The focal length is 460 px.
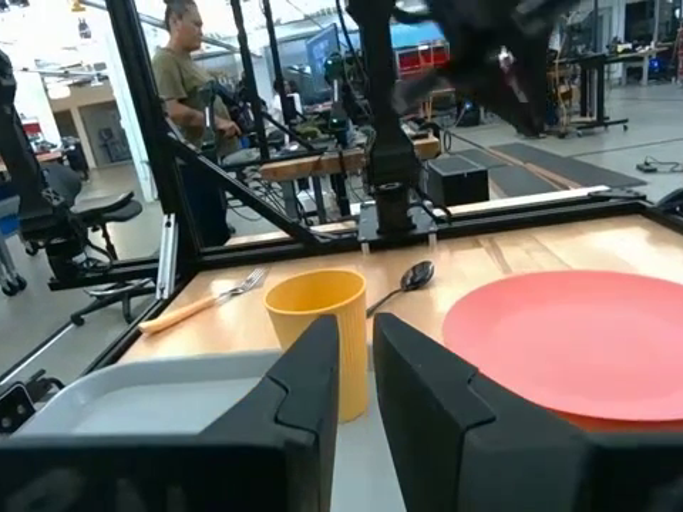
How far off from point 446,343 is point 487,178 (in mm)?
2553

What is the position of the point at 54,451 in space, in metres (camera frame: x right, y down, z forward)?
(-0.020, 0.014, 0.031)

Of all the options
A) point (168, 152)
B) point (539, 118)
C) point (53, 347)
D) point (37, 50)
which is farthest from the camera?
point (37, 50)

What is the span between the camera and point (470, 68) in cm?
37.7

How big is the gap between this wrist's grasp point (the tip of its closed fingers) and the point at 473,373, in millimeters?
39

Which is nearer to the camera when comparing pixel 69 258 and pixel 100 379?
pixel 100 379

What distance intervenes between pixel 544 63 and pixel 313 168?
77.59 inches

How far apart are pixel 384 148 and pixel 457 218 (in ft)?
0.656

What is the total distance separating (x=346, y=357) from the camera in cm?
35.5

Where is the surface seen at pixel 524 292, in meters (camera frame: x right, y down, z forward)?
(0.209, 0.041, 0.534)

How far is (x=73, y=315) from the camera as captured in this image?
9.995ft

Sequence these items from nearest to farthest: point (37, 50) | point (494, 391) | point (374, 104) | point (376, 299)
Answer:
point (494, 391) → point (376, 299) → point (374, 104) → point (37, 50)

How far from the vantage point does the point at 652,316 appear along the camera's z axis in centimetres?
45.8

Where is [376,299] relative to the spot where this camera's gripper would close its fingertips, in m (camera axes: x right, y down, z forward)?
(0.039, 0.038, 0.488)

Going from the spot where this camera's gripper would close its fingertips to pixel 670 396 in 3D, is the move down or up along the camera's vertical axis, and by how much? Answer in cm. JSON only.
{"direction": "down", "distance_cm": 8.8}

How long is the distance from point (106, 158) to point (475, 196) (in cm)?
457.1

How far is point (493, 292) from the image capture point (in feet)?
1.747

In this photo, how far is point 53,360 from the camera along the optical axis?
262.3 centimetres

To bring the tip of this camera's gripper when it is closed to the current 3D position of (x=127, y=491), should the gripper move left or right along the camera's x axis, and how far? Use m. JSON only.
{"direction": "left", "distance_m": 0.021}

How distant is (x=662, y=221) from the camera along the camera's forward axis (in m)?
0.672

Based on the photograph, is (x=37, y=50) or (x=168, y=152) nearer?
(x=168, y=152)

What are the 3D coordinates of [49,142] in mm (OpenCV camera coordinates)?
(-3384, -1310, 5085)

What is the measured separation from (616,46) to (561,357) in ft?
21.274

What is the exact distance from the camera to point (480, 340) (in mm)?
471

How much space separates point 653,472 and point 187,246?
82.8 centimetres

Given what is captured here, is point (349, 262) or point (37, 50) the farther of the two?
point (37, 50)

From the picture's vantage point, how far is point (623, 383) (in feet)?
1.240
